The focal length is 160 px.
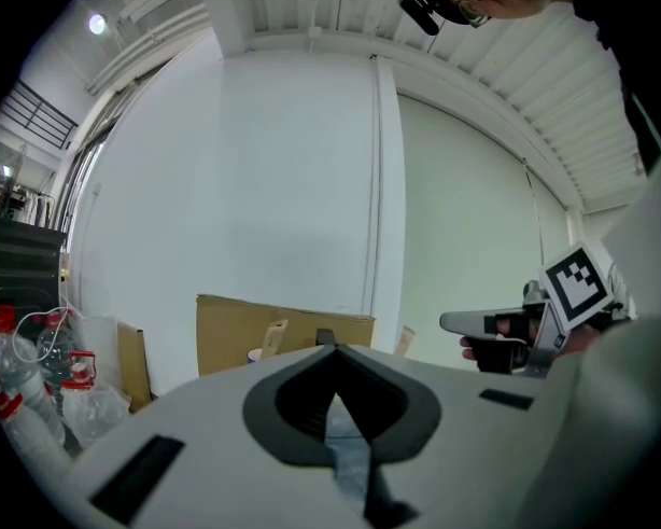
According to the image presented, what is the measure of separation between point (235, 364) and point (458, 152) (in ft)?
5.56

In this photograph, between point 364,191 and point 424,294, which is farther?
point 424,294

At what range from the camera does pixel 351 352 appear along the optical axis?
91 mm

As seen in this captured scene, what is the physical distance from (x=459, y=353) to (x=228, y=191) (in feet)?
4.42

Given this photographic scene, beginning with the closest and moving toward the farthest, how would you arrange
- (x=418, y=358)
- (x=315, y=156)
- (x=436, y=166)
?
(x=315, y=156), (x=418, y=358), (x=436, y=166)

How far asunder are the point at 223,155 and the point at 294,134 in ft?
1.02

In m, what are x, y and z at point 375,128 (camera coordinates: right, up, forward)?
(0.204, 0.631, 0.609)

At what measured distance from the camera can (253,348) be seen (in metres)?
0.47

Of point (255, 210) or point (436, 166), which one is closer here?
point (255, 210)

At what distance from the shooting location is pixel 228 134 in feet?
1.78

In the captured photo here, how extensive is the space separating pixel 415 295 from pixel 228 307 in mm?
757

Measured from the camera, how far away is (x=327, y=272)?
0.54 m

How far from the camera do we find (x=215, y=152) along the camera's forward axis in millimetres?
533

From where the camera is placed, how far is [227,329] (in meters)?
0.47

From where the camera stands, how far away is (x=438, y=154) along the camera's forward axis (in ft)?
2.61

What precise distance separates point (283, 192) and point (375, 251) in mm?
388

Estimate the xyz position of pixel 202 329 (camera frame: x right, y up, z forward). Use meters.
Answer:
(-0.451, -0.226, 0.464)

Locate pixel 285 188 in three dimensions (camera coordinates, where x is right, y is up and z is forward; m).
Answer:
(-0.163, 0.279, 0.549)

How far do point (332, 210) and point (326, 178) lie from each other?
134 millimetres

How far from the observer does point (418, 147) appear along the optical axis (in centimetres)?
78.6

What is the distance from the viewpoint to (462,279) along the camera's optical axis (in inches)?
28.43

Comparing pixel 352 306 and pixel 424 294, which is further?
pixel 424 294

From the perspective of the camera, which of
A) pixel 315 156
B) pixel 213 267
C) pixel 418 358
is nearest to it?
pixel 213 267
